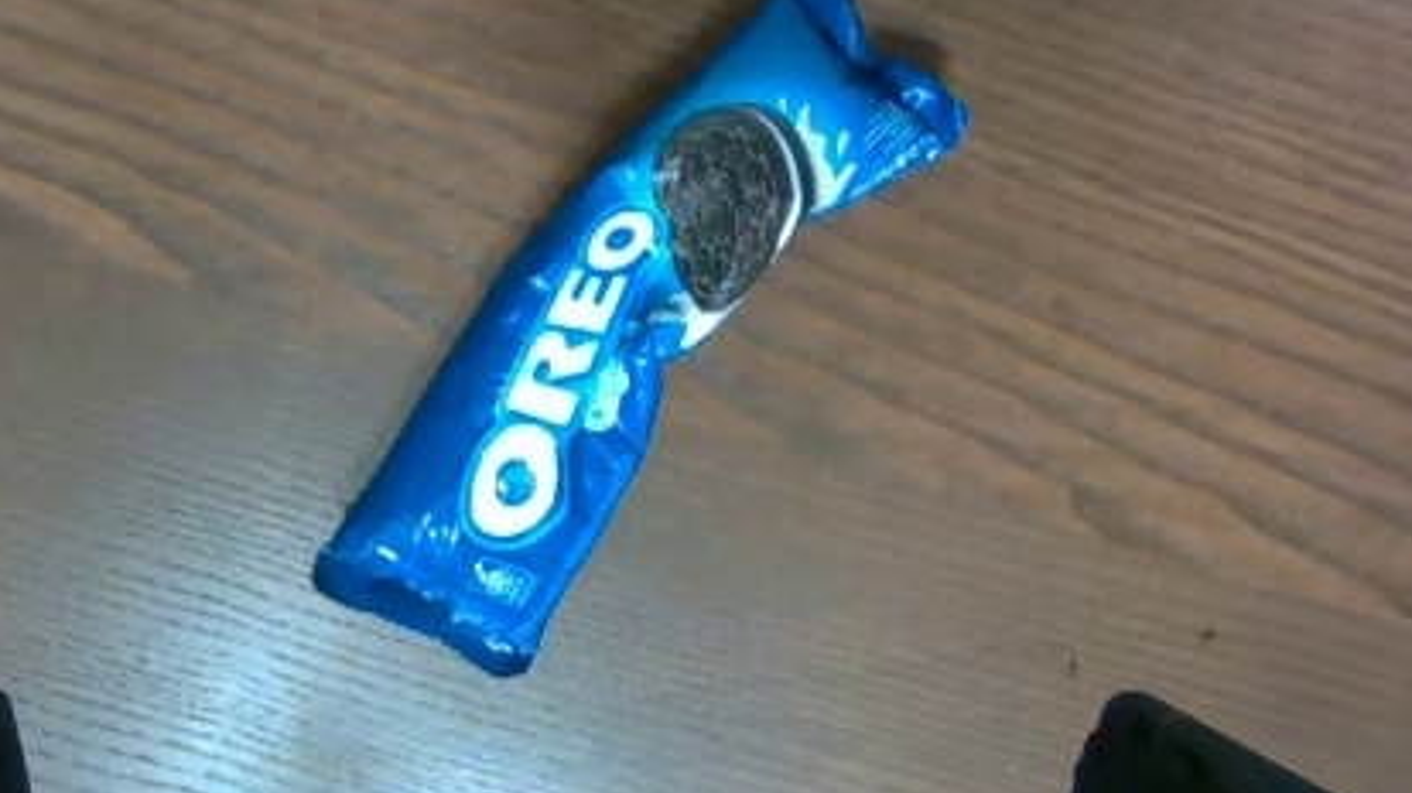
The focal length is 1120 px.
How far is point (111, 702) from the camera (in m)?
0.30
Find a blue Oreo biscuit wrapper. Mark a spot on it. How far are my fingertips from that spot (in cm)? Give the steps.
Where the fingertips would meet: pixel (535, 755), depth ~ 9.5 cm
Blue Oreo biscuit wrapper: pixel (805, 117), depth ~ 26.1 cm
Forward = object depth - fingertip depth = 26.1 - 9.5 = 16.6 cm
Right of the fingertips ~ 6.2 cm
Down from the fingertips ~ -9.1 cm
Distance = sqrt(forward**2 + right**2 + down**2) = sqrt(16.6**2 + 6.2**2 + (-9.1)**2) = 19.9 cm
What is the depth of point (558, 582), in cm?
28.1
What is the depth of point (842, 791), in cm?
30.4
